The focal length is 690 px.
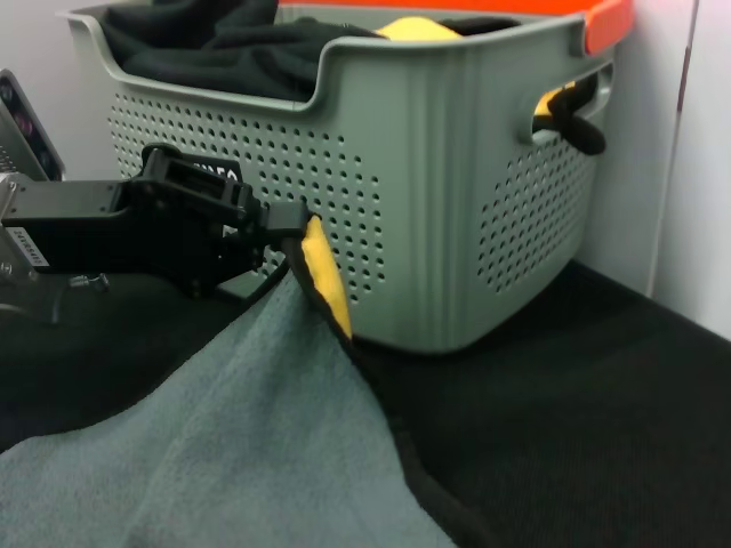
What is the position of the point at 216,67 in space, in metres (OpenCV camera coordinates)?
(-0.091, -0.121, 0.404)

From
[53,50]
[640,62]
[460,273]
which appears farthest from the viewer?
[53,50]

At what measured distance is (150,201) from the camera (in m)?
0.318

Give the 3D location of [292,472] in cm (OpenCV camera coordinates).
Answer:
(-3.7, 9.2, 32.5)

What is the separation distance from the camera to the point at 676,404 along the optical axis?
0.380 meters

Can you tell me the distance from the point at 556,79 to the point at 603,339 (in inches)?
6.46

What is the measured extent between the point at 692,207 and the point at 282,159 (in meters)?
0.290

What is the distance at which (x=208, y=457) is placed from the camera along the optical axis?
0.323m

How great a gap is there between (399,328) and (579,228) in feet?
0.598

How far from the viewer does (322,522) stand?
11.99 inches

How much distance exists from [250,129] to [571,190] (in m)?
0.214

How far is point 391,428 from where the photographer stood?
0.346 m

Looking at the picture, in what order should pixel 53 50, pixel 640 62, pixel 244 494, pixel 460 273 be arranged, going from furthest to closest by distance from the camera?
pixel 53 50
pixel 640 62
pixel 460 273
pixel 244 494

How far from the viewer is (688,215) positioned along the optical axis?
493 millimetres

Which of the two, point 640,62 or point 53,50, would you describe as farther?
point 53,50

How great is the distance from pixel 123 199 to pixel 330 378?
0.437 ft

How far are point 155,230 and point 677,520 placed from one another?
0.884 feet

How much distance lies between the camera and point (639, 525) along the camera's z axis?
30.4cm

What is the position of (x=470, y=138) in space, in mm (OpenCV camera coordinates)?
(49, -70, 350)

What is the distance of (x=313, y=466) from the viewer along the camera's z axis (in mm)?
328

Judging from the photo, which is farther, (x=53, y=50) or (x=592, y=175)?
(x=53, y=50)

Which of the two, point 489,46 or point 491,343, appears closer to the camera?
point 489,46

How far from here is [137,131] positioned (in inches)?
18.56
